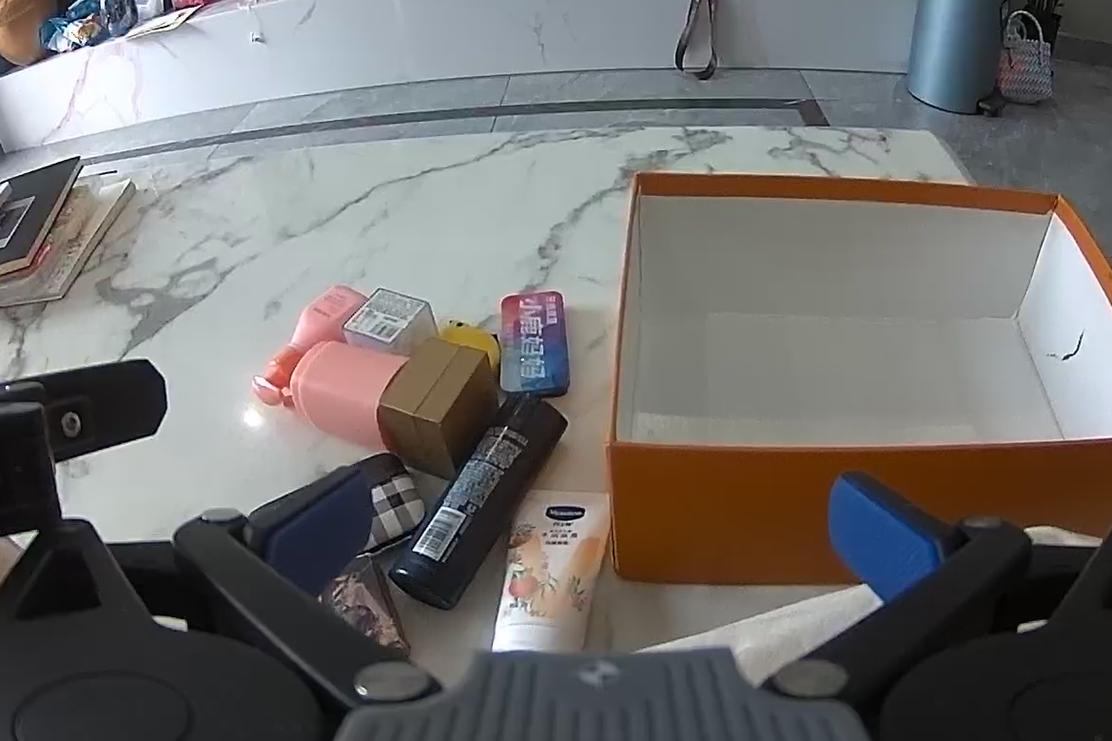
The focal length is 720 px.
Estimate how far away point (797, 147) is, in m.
0.690
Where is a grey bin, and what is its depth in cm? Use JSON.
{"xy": [956, 31], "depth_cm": 151.1}
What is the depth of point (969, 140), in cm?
152.4
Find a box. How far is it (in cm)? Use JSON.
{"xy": [438, 405], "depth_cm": 37.8}
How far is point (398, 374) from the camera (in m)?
0.398
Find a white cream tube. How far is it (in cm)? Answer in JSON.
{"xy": [559, 535], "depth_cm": 36.2}
